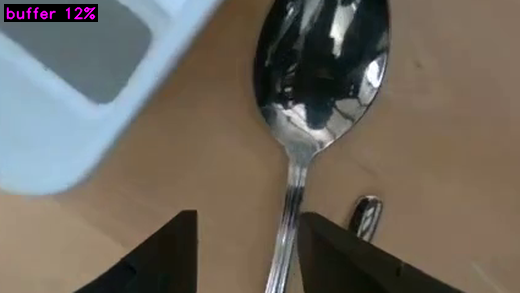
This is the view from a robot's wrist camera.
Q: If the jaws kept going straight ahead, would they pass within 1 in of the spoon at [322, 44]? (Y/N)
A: N.
